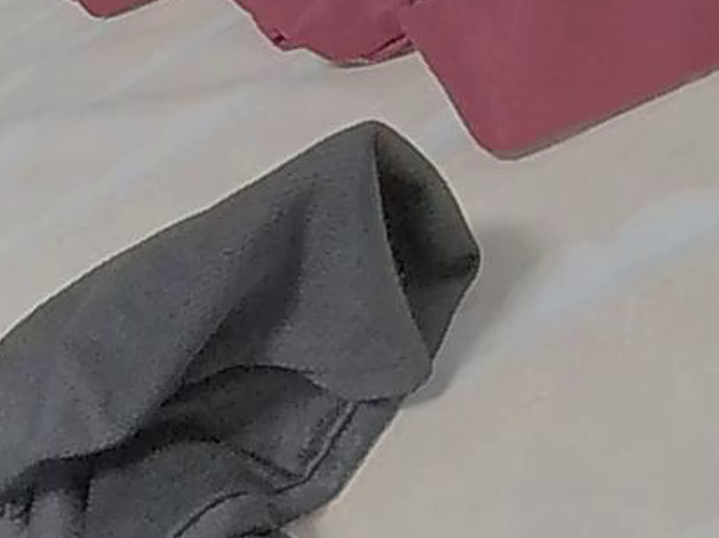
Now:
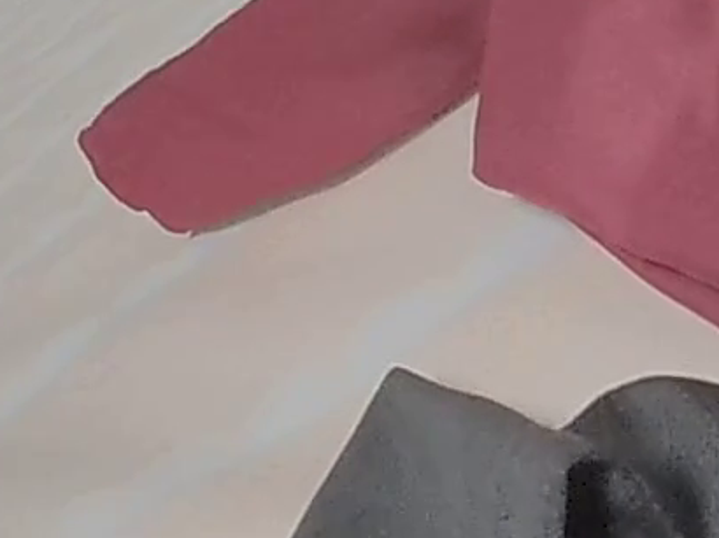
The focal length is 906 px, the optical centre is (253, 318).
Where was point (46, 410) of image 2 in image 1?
[15, 100]
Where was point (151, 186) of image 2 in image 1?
out of view
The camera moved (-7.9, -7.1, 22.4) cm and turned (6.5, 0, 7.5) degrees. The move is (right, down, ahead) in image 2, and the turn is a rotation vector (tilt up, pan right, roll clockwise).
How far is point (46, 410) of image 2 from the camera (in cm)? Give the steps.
Match in image 1: (15, 100)
Lens distortion: too large to triangulate
Depth by eye: about 25.4 cm
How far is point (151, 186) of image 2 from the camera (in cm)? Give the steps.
Match in image 1: out of view, so can't triangulate
Depth by eye: about 23.8 cm
